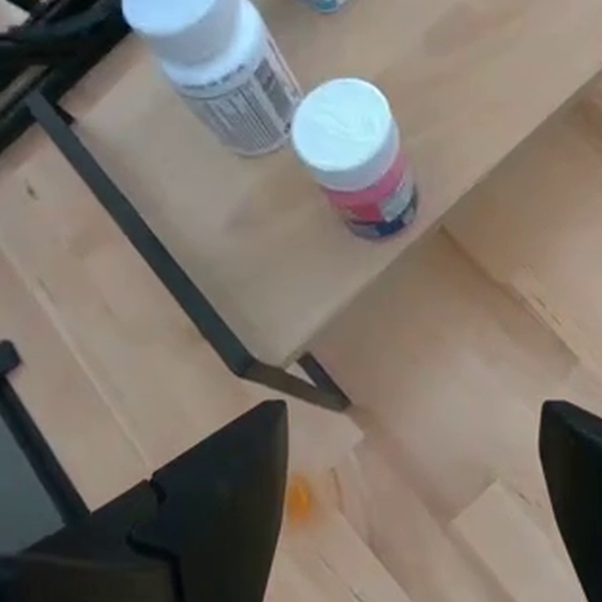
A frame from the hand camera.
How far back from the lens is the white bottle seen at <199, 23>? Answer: 23.8 cm.
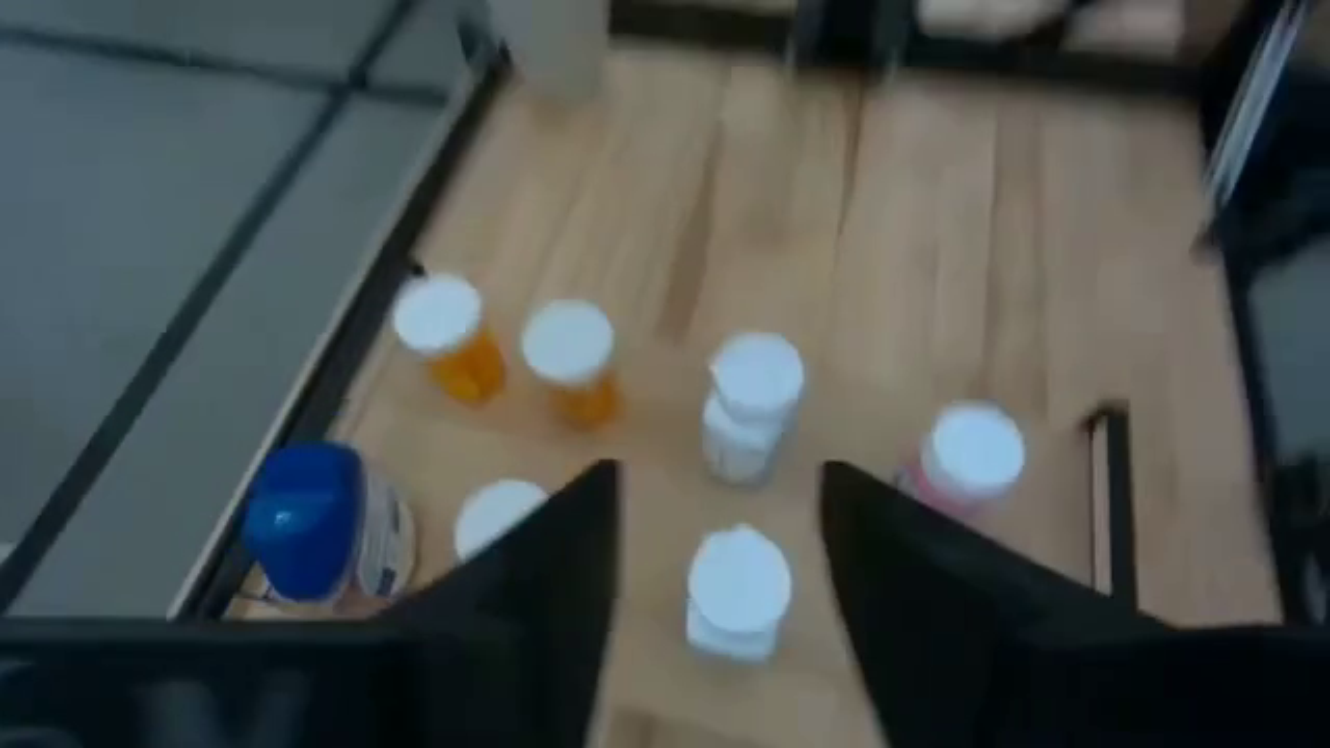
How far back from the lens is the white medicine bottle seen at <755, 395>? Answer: 30.2 cm.
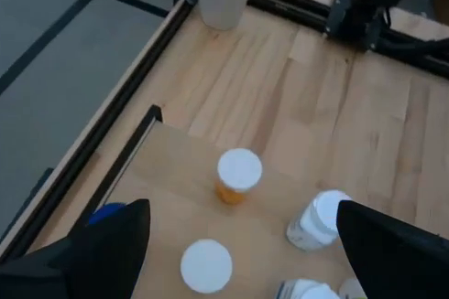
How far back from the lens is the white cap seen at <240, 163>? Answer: 30.5 cm.
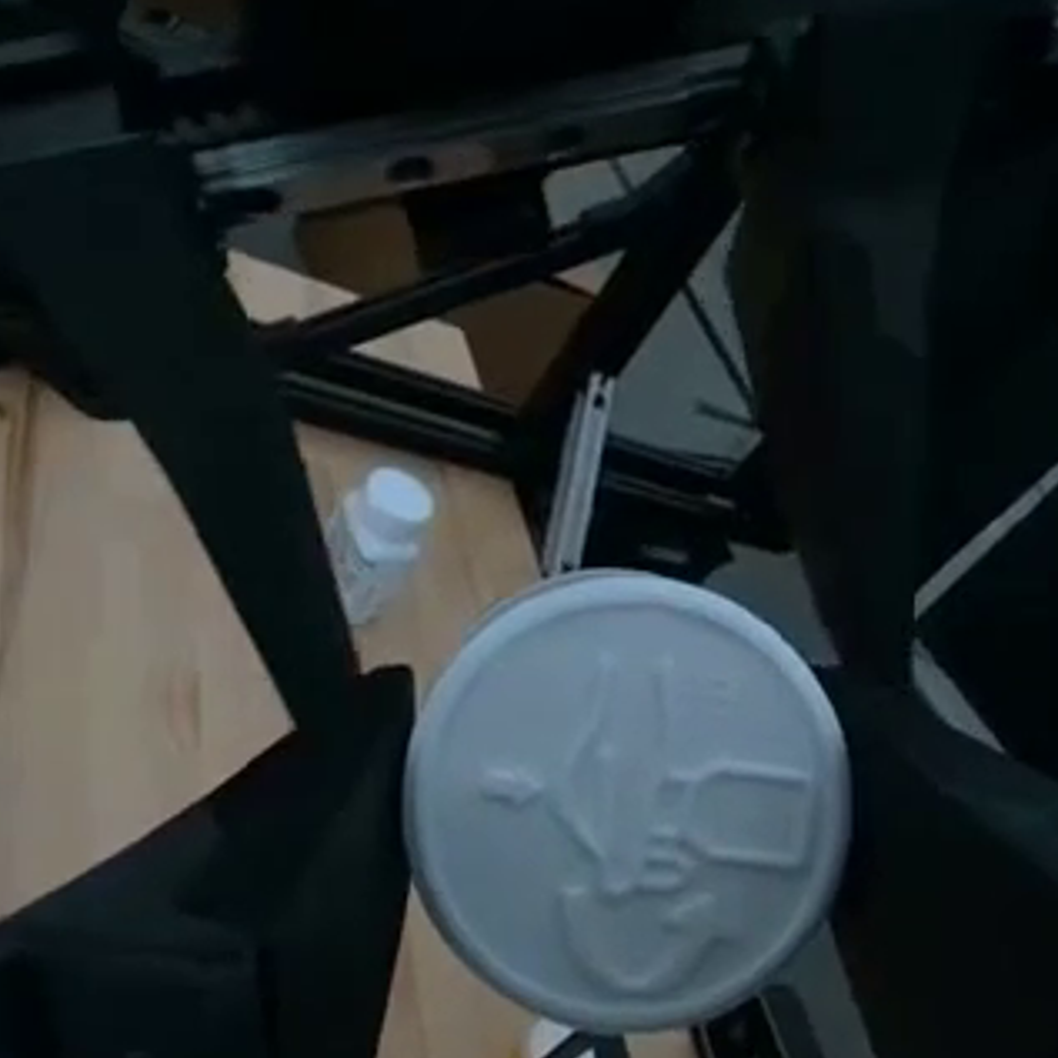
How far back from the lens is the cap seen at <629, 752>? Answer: 9.1 cm.
